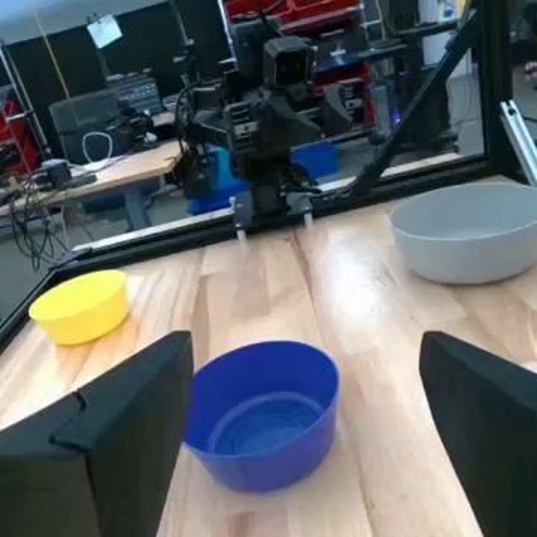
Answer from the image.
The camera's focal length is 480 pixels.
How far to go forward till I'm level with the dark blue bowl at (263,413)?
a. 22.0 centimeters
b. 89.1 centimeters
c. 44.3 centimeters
a.
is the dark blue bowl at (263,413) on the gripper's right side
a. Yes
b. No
b.
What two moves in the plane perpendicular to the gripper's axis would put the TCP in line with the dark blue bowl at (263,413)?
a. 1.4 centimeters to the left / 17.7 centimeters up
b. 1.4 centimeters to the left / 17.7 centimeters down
b.
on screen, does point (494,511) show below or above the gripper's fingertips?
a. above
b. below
b.
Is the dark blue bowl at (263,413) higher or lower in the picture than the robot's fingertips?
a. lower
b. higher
a.
